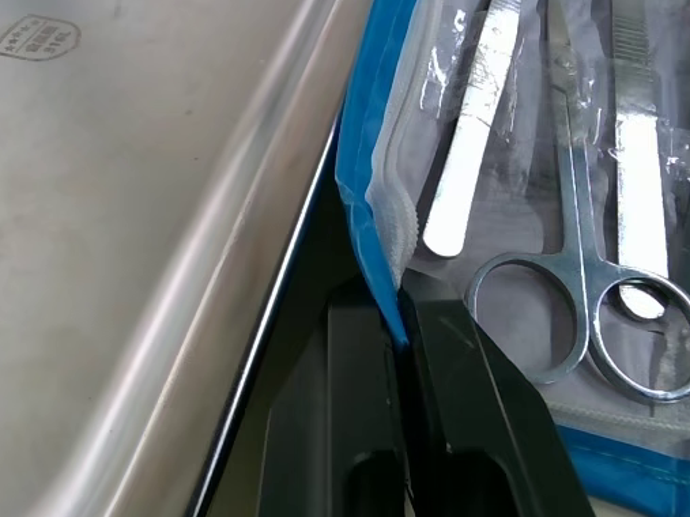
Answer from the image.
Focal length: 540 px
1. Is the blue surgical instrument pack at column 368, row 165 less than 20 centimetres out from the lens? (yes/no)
yes
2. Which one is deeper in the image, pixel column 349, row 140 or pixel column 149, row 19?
pixel column 149, row 19
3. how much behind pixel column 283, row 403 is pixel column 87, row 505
2.0 centimetres
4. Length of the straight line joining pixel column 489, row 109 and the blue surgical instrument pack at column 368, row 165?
4.6 centimetres
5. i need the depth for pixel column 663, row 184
12.2 centimetres
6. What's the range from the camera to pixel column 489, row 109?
12.4 centimetres
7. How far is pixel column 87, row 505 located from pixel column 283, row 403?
4.5 centimetres
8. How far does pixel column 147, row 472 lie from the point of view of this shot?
8.2 centimetres
